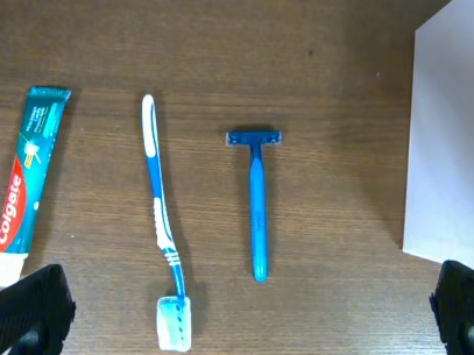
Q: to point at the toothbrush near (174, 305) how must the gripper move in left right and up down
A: 59 millimeters left; 149 millimeters down
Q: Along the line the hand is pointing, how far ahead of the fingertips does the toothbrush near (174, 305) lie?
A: Roughly 124 millimeters
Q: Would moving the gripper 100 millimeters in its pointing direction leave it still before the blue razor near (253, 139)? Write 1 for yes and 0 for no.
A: 1
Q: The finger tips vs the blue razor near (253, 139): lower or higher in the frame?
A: Lower
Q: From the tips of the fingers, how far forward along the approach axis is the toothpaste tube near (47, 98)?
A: Roughly 201 millimeters
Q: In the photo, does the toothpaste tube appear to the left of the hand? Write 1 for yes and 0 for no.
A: 1
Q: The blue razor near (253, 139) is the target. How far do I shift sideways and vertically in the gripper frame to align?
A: 2 millimeters left; 50 millimeters down
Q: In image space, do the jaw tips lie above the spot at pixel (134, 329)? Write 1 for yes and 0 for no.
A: 1
